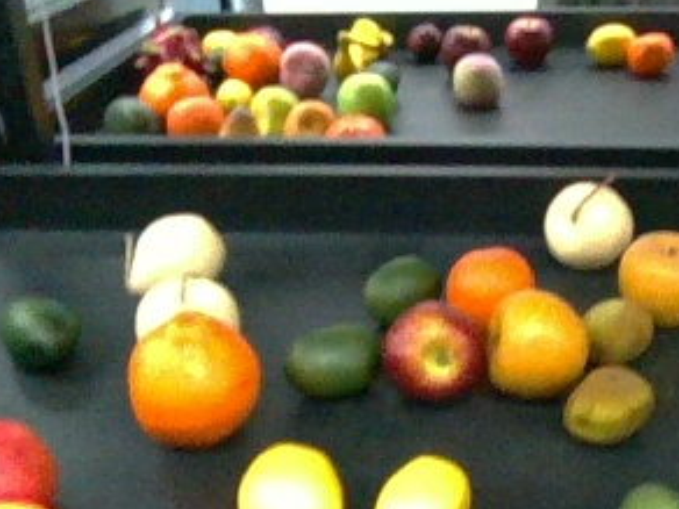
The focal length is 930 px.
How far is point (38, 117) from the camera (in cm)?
120.1
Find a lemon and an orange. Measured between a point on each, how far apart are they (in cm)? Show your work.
Lemon: at (289, 500), depth ≈ 58.1 cm
Orange: at (196, 368), depth ≈ 67.2 cm
Offset in the image plane ≈ 11.8 cm
Depth offset = 67.2 - 58.1 = 9.1 cm
Total distance = √(offset in the image plane² + depth offset²) = √(11.8² + 9.1²) = 14.9 cm
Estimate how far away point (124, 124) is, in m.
1.350
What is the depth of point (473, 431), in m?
0.719
